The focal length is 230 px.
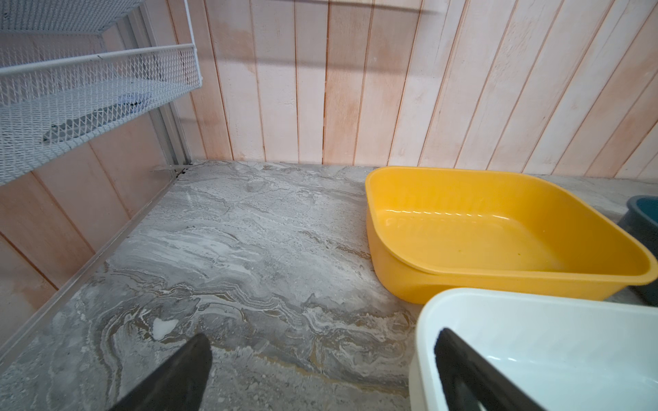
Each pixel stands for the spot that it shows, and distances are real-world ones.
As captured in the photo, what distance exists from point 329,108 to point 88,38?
1.076ft

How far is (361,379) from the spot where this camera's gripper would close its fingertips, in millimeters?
113

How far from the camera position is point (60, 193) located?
270 mm

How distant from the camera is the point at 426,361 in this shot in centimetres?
12.8

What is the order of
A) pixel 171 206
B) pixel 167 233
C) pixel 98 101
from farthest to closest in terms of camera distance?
pixel 171 206 → pixel 167 233 → pixel 98 101

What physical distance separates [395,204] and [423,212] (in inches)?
1.63

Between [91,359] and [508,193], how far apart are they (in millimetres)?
459

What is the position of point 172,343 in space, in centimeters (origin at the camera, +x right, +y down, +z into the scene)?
(-12.6, 10.4, 19.5)

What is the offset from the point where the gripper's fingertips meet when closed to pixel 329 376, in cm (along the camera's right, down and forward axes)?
(0.7, 6.9, 8.5)

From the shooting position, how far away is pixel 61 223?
10.72 inches

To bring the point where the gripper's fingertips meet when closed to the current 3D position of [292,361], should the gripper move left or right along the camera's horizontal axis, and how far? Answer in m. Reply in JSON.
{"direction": "left", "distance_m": 0.023}

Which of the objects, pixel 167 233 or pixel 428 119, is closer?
pixel 167 233

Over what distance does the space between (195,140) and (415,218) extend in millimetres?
435

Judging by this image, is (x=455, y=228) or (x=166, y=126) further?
(x=166, y=126)

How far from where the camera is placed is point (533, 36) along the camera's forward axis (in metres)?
0.369

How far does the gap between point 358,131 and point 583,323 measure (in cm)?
38.1

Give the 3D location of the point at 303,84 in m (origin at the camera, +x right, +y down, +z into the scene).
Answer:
(-0.033, -0.213, 0.410)

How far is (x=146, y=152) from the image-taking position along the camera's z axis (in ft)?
1.312

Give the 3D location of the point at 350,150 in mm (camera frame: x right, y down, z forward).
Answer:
(58, -117, 472)

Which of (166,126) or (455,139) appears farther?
(455,139)

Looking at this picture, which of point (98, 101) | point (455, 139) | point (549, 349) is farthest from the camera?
point (455, 139)

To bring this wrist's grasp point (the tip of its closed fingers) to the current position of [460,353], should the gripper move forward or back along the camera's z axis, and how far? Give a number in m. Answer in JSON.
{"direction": "back", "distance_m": 0.017}

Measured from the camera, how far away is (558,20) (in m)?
0.358

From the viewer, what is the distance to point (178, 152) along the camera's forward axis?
45.3 centimetres

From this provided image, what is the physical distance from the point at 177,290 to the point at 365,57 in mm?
417

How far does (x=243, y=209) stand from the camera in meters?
0.333

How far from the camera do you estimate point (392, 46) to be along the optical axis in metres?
0.379
